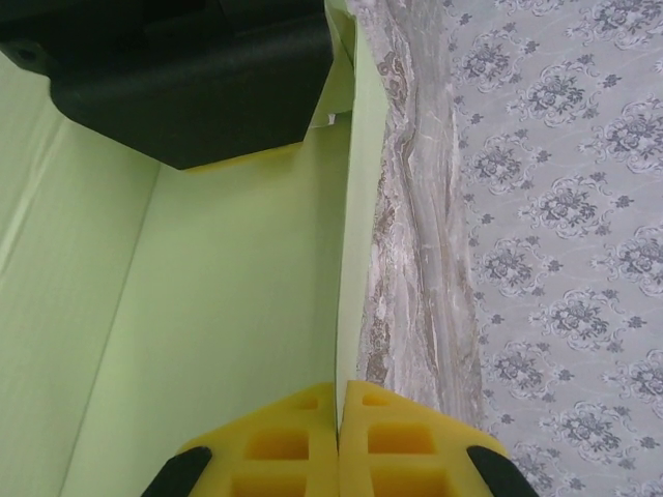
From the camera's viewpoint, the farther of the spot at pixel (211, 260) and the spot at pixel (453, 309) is the spot at pixel (453, 309).
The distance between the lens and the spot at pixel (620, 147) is 38.3 cm.
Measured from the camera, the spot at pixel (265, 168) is 15.3 cm away.
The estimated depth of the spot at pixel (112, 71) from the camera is 8.2 cm.
